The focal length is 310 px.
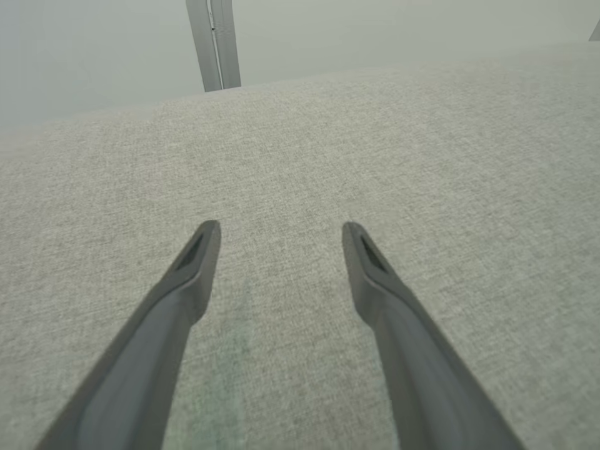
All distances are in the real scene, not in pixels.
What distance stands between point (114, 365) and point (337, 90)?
0.873 feet

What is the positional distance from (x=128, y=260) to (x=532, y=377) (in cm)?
15.8

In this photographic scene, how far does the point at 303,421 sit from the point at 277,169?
0.125 m

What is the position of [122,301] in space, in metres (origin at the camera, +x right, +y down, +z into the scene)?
(-0.071, 0.031, 0.116)

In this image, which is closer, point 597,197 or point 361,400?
point 361,400

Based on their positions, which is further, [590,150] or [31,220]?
[590,150]

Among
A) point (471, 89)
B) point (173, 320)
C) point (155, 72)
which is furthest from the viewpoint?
point (155, 72)

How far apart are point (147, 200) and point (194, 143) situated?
0.197 feet

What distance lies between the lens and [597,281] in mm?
130

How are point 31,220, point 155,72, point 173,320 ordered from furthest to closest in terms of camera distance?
point 155,72 → point 31,220 → point 173,320

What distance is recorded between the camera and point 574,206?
0.159 m

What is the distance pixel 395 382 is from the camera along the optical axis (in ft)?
0.225

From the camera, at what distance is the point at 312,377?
0.102 metres

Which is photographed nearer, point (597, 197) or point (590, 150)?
point (597, 197)

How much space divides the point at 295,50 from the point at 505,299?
58.5 centimetres

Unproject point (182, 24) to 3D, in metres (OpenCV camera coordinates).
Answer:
(-0.195, -0.337, 0.476)

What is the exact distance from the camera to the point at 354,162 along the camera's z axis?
18.1cm

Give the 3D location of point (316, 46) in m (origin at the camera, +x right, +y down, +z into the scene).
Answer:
(0.032, -0.347, 0.580)

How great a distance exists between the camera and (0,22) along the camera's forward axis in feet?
1.249

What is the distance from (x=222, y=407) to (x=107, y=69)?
0.587 m

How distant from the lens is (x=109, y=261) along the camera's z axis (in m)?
0.129

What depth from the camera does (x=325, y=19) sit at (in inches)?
21.76

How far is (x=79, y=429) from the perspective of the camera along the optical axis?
4.6 cm
